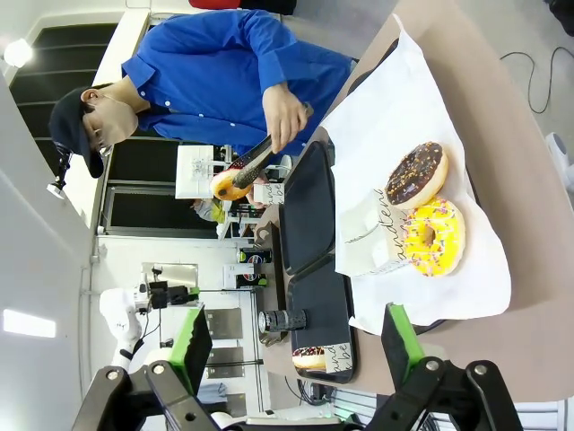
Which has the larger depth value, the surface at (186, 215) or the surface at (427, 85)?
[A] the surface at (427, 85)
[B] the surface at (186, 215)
[B]
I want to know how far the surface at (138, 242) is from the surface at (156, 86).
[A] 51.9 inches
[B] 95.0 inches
[B]
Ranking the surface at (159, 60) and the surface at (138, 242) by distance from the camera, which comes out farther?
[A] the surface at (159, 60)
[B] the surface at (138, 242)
[B]
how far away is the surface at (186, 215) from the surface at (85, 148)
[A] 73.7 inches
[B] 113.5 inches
[B]
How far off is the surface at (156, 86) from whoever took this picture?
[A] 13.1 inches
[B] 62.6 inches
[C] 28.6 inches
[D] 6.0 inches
[C]
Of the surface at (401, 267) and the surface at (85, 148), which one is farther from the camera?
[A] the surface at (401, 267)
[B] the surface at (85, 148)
[B]
